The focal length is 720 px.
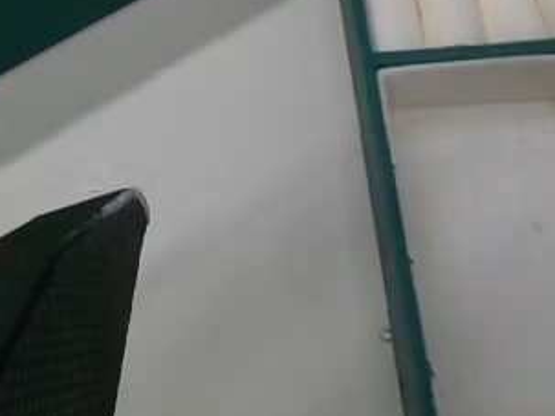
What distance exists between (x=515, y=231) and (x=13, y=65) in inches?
5.36

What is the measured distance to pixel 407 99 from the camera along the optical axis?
18.0cm

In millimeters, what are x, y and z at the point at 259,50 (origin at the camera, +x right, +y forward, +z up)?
(-5, 195, 43)

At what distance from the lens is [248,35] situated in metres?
0.20

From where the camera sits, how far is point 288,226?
0.579ft

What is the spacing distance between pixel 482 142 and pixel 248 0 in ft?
0.25

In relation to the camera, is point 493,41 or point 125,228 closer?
point 125,228

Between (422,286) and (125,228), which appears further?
(422,286)

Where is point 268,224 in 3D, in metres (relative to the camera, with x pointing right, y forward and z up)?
(-0.002, 0.177, -0.004)

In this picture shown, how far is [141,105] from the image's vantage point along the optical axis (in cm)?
19.0

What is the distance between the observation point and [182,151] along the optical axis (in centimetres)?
18.6

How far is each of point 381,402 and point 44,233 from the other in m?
0.10

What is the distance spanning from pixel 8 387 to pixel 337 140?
0.436ft

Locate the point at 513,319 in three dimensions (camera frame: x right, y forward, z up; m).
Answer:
(0.054, 0.162, -0.026)

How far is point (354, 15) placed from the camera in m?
0.17

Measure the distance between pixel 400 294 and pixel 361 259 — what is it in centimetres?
2.7

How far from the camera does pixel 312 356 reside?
162mm

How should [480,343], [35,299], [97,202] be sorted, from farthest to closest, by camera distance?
[480,343] > [97,202] > [35,299]

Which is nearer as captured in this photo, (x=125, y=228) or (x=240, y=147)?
(x=125, y=228)

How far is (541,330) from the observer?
0.524 feet

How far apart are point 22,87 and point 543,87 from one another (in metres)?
0.14

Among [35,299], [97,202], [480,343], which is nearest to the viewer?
[35,299]

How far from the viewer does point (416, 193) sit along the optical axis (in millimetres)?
176
